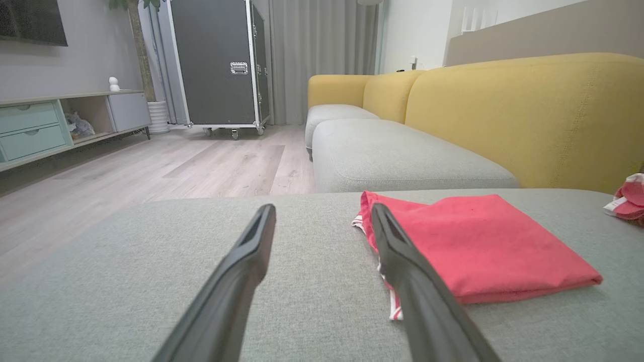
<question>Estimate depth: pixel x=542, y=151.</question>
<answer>66.6 centimeters.</answer>
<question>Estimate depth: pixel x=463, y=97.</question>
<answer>102.4 centimeters.</answer>
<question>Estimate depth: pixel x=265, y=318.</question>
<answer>20.6 centimeters.</answer>
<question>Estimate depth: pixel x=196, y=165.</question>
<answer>177.1 centimeters.</answer>
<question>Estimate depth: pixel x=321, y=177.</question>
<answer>88.7 centimeters.</answer>
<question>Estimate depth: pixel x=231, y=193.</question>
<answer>132.1 centimeters.</answer>
